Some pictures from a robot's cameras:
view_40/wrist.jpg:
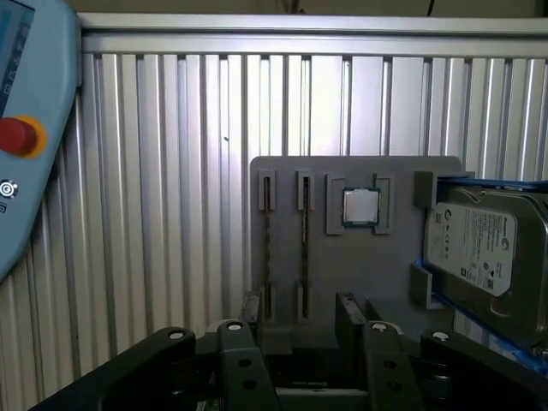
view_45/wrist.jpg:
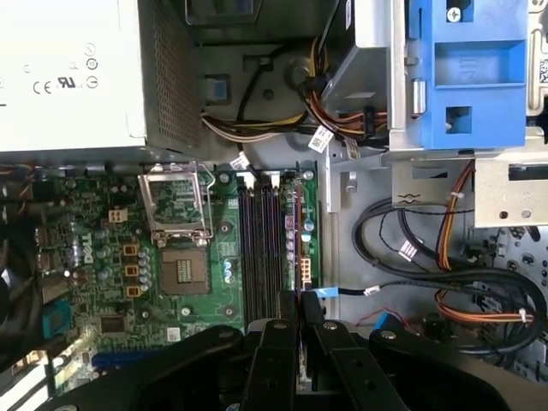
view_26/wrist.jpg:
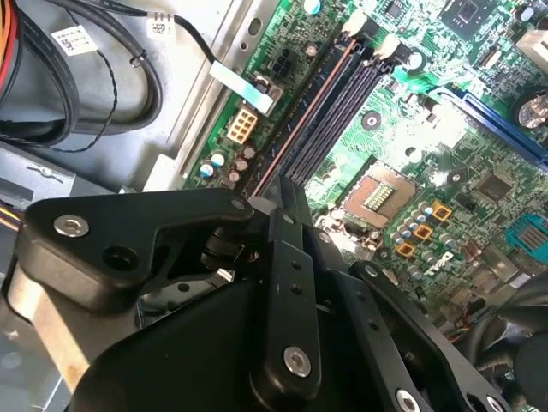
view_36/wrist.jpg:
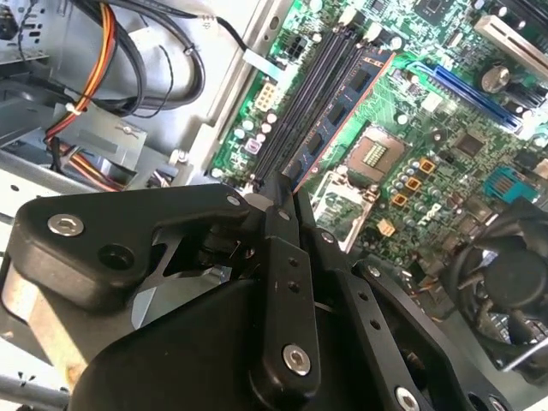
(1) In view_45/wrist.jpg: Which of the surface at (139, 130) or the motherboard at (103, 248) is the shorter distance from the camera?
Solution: The surface at (139, 130)
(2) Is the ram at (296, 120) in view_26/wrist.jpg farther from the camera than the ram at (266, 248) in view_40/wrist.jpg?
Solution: No
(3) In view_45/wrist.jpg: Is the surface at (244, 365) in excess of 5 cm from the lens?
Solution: Yes
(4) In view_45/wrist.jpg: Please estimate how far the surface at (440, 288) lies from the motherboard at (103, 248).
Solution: 28.5 cm
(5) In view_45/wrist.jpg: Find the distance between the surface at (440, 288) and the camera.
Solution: 27.4 cm
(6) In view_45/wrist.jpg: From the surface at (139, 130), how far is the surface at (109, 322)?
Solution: 22.3 cm
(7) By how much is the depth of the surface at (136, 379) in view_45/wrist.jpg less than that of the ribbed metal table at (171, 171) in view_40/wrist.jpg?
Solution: 24.9 cm
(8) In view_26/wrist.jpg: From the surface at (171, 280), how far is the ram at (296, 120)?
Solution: 11.1 cm
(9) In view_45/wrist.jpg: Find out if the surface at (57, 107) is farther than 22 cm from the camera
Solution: No
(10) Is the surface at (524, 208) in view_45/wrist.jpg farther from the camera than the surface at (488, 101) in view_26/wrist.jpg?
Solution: No
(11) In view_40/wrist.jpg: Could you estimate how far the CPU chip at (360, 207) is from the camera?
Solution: 32.1 cm
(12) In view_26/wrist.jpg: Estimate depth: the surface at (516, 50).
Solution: 18.8 cm
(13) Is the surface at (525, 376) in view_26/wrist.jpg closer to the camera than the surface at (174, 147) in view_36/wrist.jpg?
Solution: Yes
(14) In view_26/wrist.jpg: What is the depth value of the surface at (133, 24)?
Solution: 18.2 cm
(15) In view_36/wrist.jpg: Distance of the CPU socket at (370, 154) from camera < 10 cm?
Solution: No
